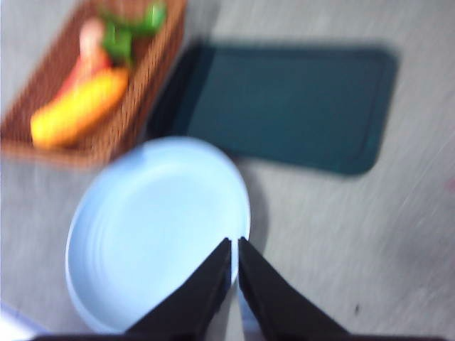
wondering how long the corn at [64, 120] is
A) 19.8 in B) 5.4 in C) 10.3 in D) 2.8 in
B) 5.4 in
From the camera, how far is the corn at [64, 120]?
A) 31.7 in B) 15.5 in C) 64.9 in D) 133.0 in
B) 15.5 in
